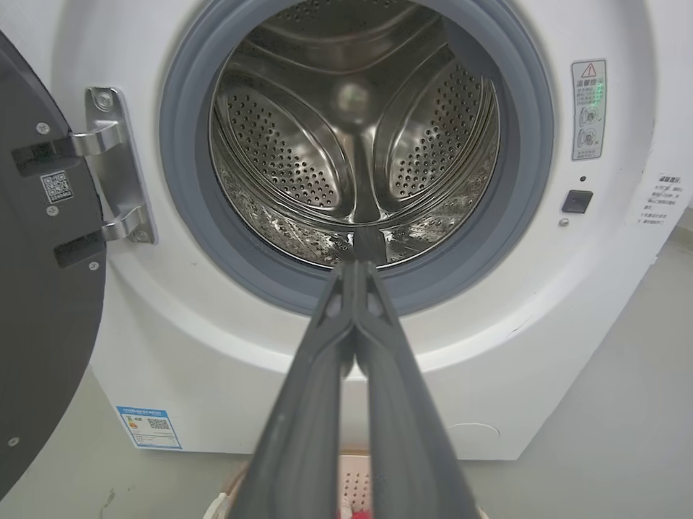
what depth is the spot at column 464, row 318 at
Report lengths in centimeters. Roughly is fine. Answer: About 42cm
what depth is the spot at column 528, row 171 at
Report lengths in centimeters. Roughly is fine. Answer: About 31cm
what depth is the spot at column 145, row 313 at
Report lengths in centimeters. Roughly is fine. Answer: About 39cm
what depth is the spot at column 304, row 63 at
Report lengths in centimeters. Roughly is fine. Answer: About 60cm
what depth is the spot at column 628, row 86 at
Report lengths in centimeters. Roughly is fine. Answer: About 26cm
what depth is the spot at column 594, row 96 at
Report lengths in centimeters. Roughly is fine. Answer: About 27cm
